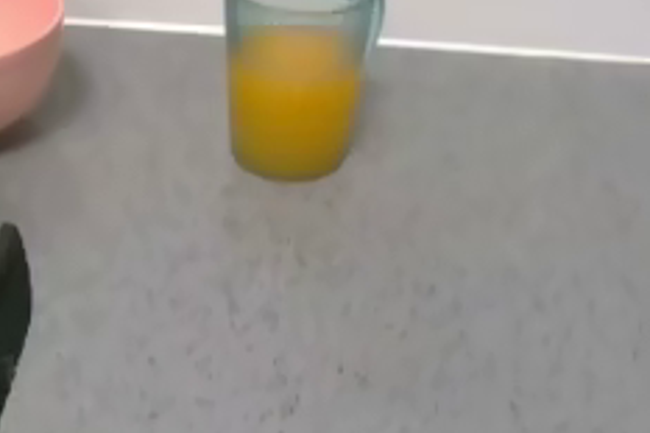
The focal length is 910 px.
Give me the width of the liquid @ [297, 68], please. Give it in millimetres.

Around 71 mm.

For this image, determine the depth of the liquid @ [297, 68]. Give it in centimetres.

Around 48.4 cm.

